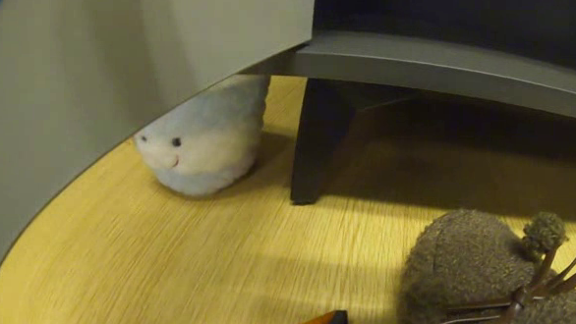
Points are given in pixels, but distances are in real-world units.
What distance is there between point (384,204) and point (233,112)?
About 13.6 centimeters.
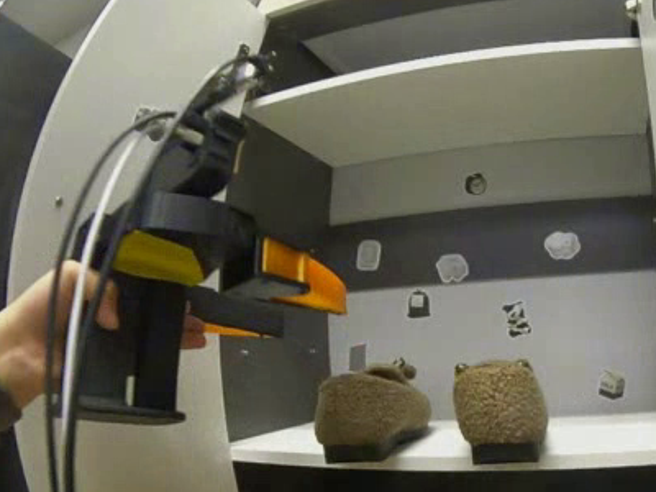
What distance is there between point (289,225) and point (596,184)?
About 45.5 centimeters.
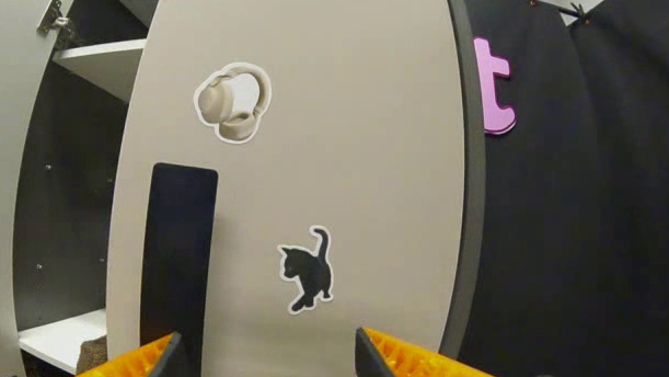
What distance is there between point (392,376) and point (6,201)?
About 45.6 centimeters.
